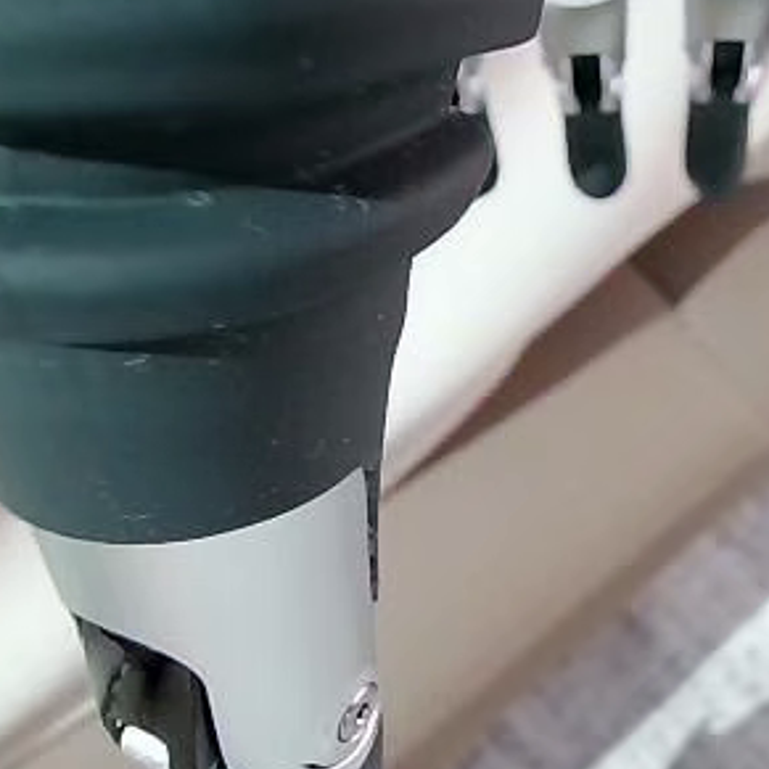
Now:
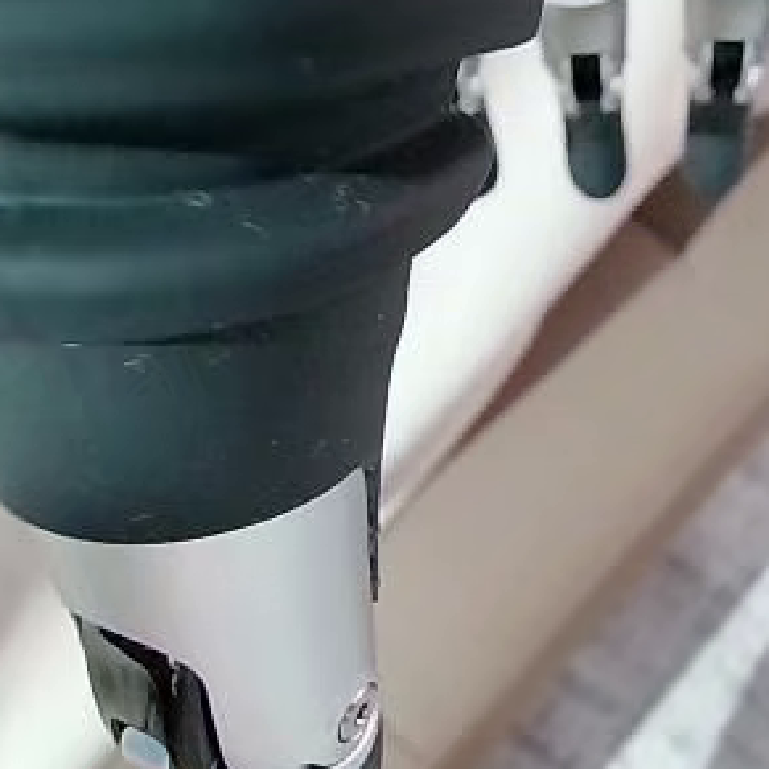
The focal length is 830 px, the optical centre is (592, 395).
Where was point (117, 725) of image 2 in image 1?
on the gripper
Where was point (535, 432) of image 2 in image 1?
[487, 471]
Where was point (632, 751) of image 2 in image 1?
out of view
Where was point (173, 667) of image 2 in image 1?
on the gripper
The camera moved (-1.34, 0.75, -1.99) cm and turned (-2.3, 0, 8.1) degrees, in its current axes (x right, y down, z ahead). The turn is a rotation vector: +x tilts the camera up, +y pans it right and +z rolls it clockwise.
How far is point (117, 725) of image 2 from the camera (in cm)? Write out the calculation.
In image 1: it moves with the camera, so can't triangulate
Estimated depth ≈ 6.3 cm
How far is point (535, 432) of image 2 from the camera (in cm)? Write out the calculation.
In image 1: (487, 471)
Lens distortion: small
With the camera's turn undone = (487, 471) rotated by (2.3, 0, -8.1) degrees = (497, 452)
Shift in x = 497 - 535 = -38 px
Pixels from centre = 497 - 592 = -95 px
Depth = (focal length * move right - pixels from centre * move ahead) / shift = (830 * (-1.34) - (-95) * (-1.99)) / (-38) = (-1112.2 - 189.05) / (-38) = -1301.25 / (-38) = 34.2 cm
